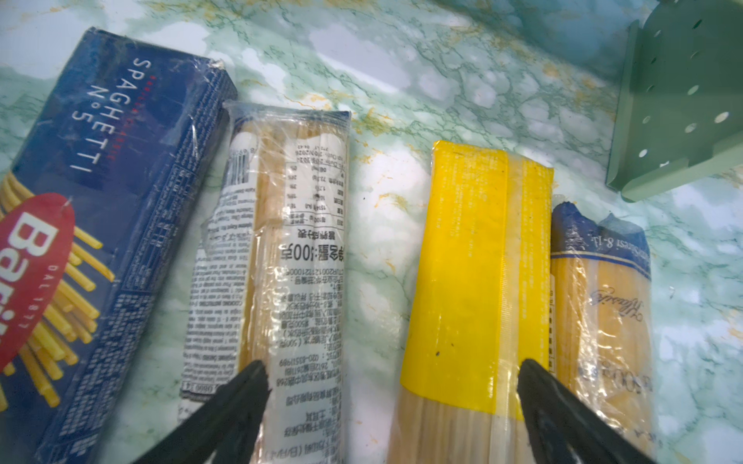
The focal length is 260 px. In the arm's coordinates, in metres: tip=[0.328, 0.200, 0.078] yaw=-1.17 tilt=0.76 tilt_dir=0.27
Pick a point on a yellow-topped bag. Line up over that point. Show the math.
Yellow-topped bag: at (481, 306)
Where the gripper would land: (375, 345)
Gap right in the picture: about 0.053 m
Gap up in the picture: about 0.021 m
Picture right, in the arm's axes = (cos(yaw), sin(yaw)) = (cos(-1.17), sin(-1.17)) = (0.390, -0.921)
Picture up, in the arm's axes = (-sin(yaw), cos(yaw)) = (0.921, 0.390)
Move = gap right * picture right + gap up * picture up = 0.053 * (0.390, -0.921) + 0.021 * (0.921, 0.390) = (0.040, -0.041) m
New position = tip + move = (0.328, 0.200) + (0.040, -0.041) = (0.368, 0.159) m
Length of the move = sqrt(0.040^2 + (-0.041)^2) = 0.057 m
Lined up before moving (within 0.02 m)? 0.057 >= 0.02, so no
